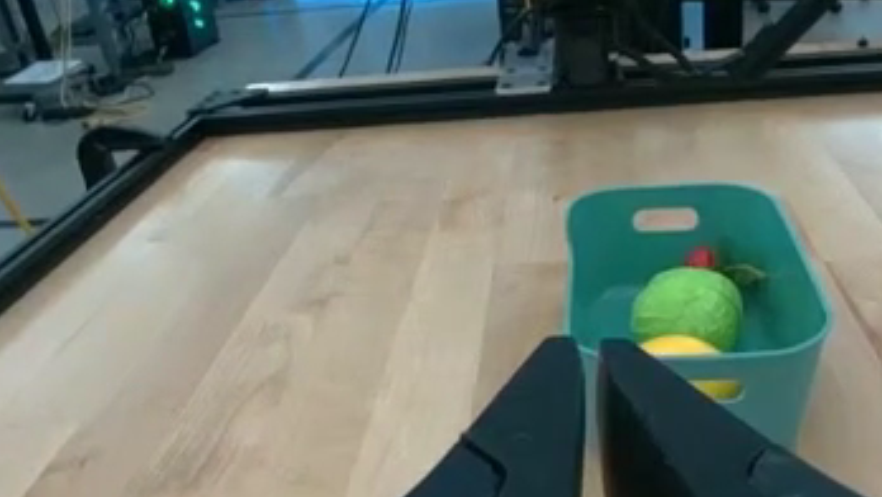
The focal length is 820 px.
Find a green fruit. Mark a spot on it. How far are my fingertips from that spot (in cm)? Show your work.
Where the fingertips would meet: at (594, 382), depth: about 11.0 cm
Green fruit: at (690, 303), depth: about 36.7 cm
Forward = object depth - fingertip depth = 36.7 - 11.0 = 25.7 cm
Right of the fingertips: about 6.7 cm
Down from the fingertips: about 0.9 cm
Straight-line distance = sqrt(forward^2 + right^2 + down^2) = sqrt(25.7^2 + 6.7^2 + 0.9^2) = 26.6 cm
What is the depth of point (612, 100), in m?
0.742
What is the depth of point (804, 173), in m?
0.577
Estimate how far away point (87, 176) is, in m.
0.712
